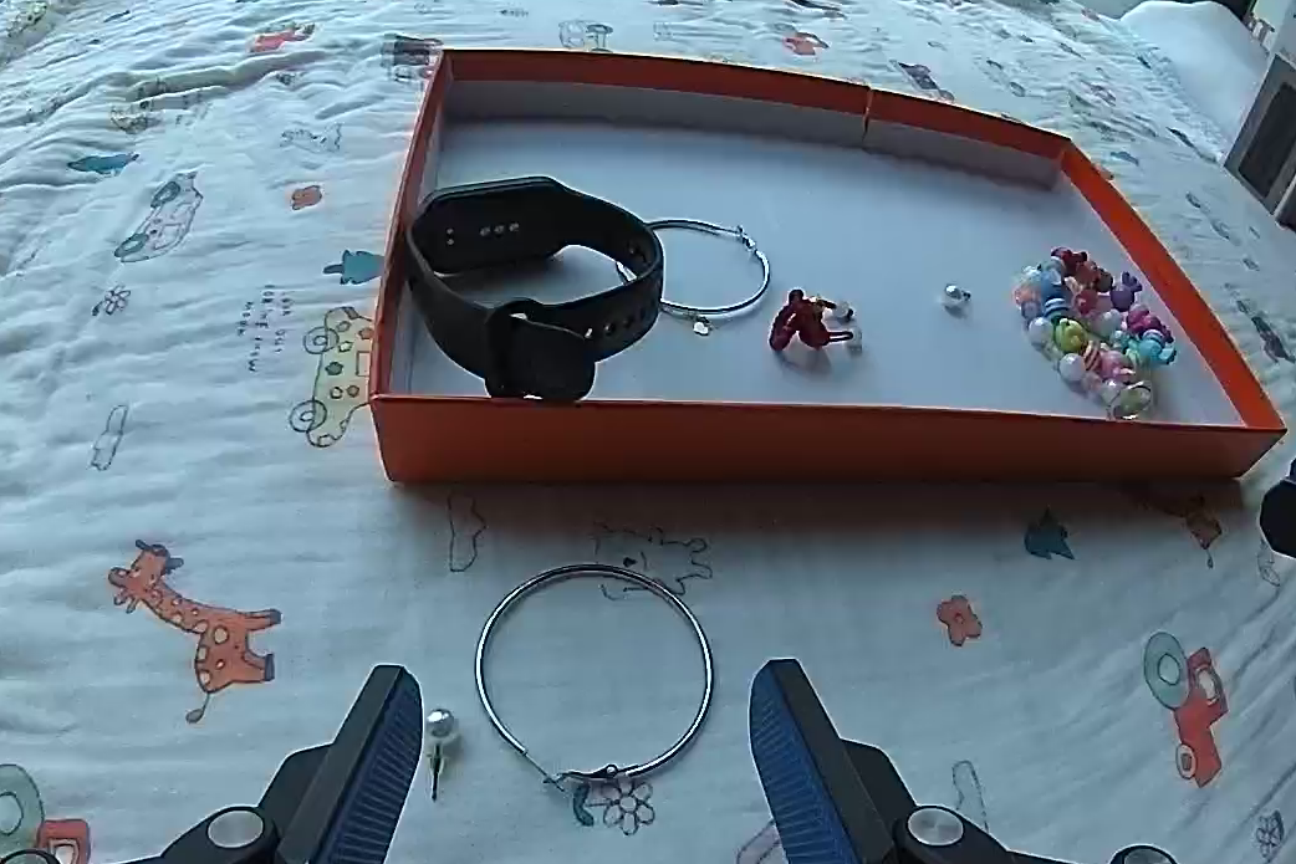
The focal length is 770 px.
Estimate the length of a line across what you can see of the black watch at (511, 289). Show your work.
Physical size ≈ 5.9 cm
Opposite edges: (411, 289), (662, 289)
Apparent size = 662 - 411 = 251 px
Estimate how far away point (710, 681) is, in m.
0.159
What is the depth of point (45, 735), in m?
0.133
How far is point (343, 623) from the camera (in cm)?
16.0
